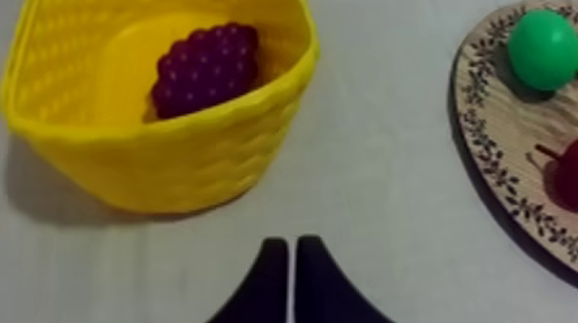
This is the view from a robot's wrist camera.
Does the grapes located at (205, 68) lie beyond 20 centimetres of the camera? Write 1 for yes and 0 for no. 1
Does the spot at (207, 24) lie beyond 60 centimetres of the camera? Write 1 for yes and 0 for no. 0
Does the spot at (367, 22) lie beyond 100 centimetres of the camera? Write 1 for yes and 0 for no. 0
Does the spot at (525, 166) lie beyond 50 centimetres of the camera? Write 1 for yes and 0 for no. 0
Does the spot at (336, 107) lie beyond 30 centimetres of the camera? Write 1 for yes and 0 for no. 1
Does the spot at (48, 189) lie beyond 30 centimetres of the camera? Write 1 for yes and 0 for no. 1
